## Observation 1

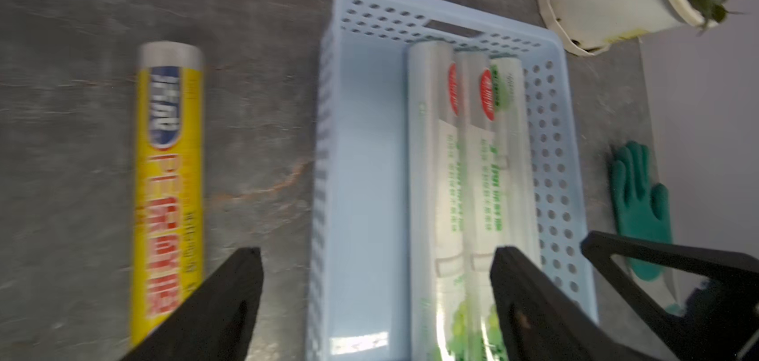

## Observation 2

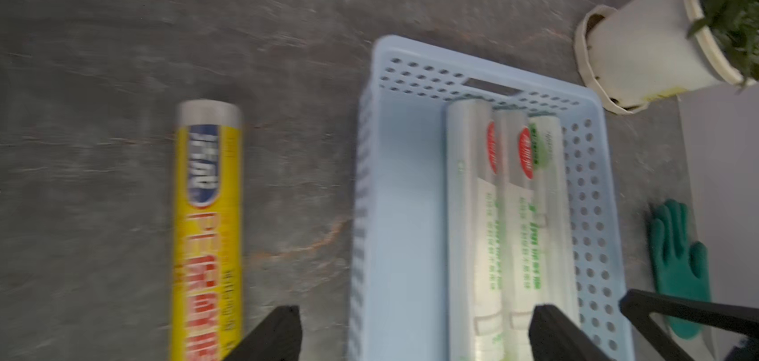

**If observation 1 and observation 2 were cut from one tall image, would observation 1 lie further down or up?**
down

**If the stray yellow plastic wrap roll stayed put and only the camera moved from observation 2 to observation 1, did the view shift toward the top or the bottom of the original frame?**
the bottom

